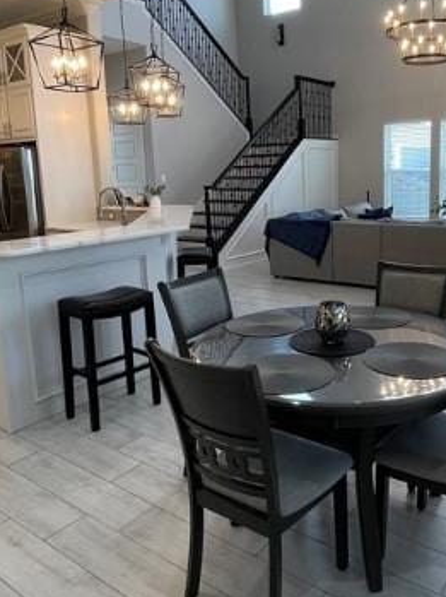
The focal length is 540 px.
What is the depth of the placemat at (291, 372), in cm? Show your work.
Edge pixels: (259, 376), (334, 372)
True size ≈ 27.4 cm
Size in the image = √((334 − 259)² + (376 − 372)²) = 75 px
Depth = focal length × true size ÷ size in the image = 540 × 27.4 ÷ 75 = 197.3 cm
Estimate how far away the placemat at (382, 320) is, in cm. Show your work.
Edge pixels: (350, 318), (409, 320)
True size ≈ 28.4 cm
Size in the image = √((409 − 350)² + (320 − 318)²) = 59 px
Depth = focal length × true size ÷ size in the image = 540 × 28.4 ÷ 59 = 259.9 cm
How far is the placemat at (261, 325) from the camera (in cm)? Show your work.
Edge pixels: (227, 327), (303, 322)
True size ≈ 35.7 cm
Size in the image = √((303 − 227)² + (327 − 322)²) = 76 px
Depth = focal length × true size ÷ size in the image = 540 × 35.7 ÷ 76 = 253.7 cm
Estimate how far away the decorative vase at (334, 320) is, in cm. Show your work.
Edge pixels: (332, 300), (332, 346)
True size ≈ 19.0 cm
Size in the image = 346 − 300 = 46 px
Depth = focal length × true size ÷ size in the image = 540 × 19.0 ÷ 46 = 223.0 cm
